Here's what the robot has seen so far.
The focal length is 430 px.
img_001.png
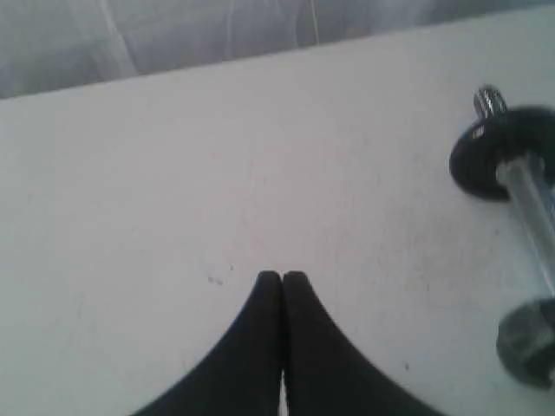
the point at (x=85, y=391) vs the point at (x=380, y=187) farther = point at (x=380, y=187)
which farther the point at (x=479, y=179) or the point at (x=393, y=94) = point at (x=393, y=94)
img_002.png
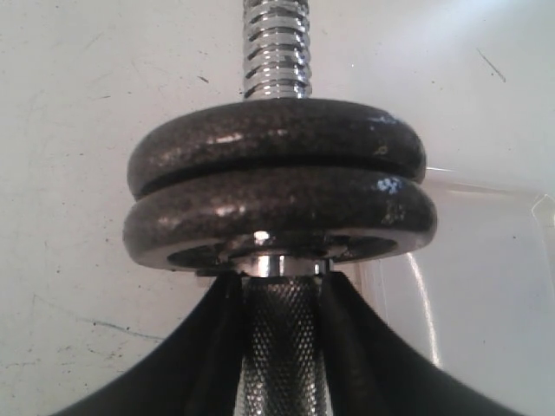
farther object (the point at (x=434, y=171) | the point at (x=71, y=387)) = point at (x=434, y=171)
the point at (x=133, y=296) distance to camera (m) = 0.142
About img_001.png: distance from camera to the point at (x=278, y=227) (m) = 0.358
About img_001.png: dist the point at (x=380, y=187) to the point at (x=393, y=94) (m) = 0.196
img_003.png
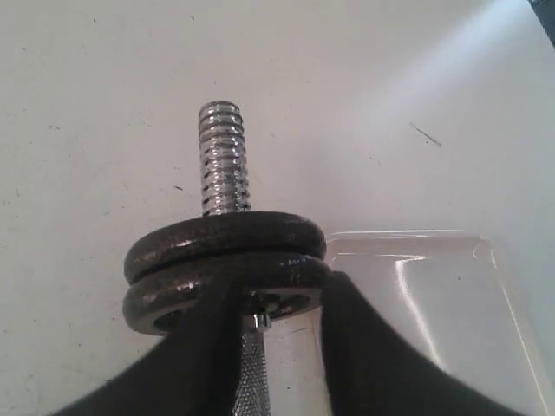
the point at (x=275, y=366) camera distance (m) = 0.226
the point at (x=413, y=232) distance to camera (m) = 0.311
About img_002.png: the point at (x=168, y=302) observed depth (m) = 0.147
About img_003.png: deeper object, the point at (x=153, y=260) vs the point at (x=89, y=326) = point at (x=89, y=326)
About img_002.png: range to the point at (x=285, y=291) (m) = 0.092
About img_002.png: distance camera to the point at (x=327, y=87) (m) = 0.215
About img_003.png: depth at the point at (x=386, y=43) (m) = 0.414
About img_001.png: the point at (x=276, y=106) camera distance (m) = 0.553
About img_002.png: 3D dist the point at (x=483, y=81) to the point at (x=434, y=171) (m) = 0.101
